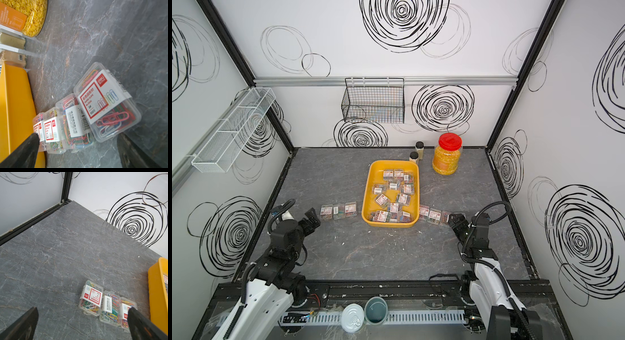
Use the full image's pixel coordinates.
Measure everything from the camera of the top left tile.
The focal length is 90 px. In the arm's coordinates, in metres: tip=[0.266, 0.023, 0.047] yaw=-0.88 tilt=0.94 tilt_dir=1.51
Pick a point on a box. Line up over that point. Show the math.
Box: at (11, 101)
Spot straight below the gripper: (101, 127)
Error right in the picture ≈ -0.213 m
Error up in the picture ≈ 0.025 m
Picture right, in the arm's axes = (cos(yaw), sin(yaw)) = (cos(-0.88), sin(-0.88)) = (0.637, -0.771)
Picture up, in the arm's axes = (-sin(yaw), cos(yaw)) = (0.771, 0.637)
Move = error right * picture right + error up * picture up = -0.213 * (0.637, -0.771) + 0.025 * (0.771, 0.637) = (-0.116, 0.180) m
New position = tip + move = (0.266, 0.023) + (-0.116, 0.180) = (0.150, 0.203) m
Distance to move = sqrt((-0.116)^2 + 0.180^2) = 0.214 m
Lined up before moving (within 0.02 m)? 0.214 >= 0.02, so no
